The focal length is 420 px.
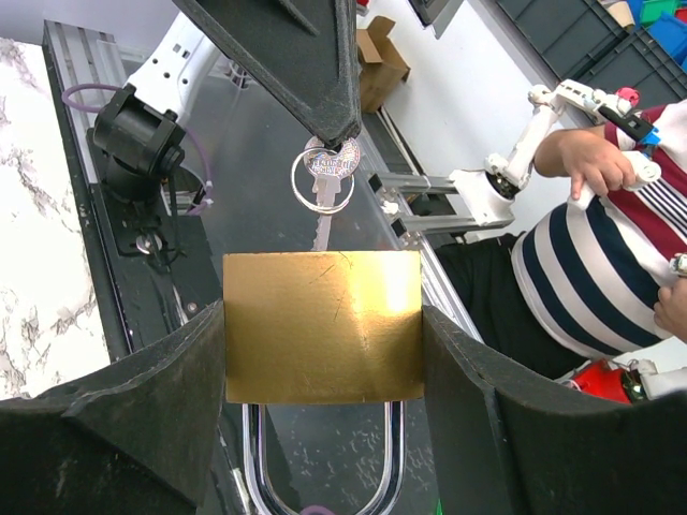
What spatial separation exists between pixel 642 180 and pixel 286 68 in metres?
0.765

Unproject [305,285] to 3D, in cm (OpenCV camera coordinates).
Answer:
(-1.3, 0.7, 13.5)

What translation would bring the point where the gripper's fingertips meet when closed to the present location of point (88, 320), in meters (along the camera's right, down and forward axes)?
(-0.268, 0.043, 0.294)

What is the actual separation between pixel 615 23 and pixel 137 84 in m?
2.172

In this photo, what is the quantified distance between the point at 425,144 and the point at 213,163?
227.2 cm

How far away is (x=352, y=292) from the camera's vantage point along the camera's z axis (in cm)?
13.5

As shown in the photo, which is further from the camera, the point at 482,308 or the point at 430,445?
the point at 482,308

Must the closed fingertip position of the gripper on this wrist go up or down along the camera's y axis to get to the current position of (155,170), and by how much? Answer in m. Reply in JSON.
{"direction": "up", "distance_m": 0.121}

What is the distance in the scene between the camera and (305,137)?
0.828 metres

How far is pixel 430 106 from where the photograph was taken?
264.3cm

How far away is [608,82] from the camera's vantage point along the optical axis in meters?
1.888

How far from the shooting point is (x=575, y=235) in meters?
0.838

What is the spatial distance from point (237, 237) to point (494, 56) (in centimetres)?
222.9

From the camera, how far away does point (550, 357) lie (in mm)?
941

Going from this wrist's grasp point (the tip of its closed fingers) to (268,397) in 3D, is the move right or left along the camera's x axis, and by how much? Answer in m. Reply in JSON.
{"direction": "left", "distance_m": 0.019}

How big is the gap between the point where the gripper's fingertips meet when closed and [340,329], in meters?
0.016

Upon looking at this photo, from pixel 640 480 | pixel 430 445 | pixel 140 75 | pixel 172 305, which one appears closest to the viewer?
pixel 640 480

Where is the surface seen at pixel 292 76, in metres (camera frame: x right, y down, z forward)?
(-0.018, -0.061, 0.137)

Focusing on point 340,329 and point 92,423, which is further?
point 340,329

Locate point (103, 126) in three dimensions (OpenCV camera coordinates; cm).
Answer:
(-25.2, -14.2, 43.2)

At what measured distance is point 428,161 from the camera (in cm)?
273.2

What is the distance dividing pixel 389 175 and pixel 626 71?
5.317 ft

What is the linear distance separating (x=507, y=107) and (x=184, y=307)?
2268 millimetres

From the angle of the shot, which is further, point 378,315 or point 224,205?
point 224,205

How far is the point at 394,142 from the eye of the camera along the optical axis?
2.837m

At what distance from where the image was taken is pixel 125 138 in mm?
439

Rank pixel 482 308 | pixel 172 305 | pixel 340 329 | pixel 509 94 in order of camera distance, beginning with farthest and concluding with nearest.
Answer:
1. pixel 509 94
2. pixel 482 308
3. pixel 172 305
4. pixel 340 329
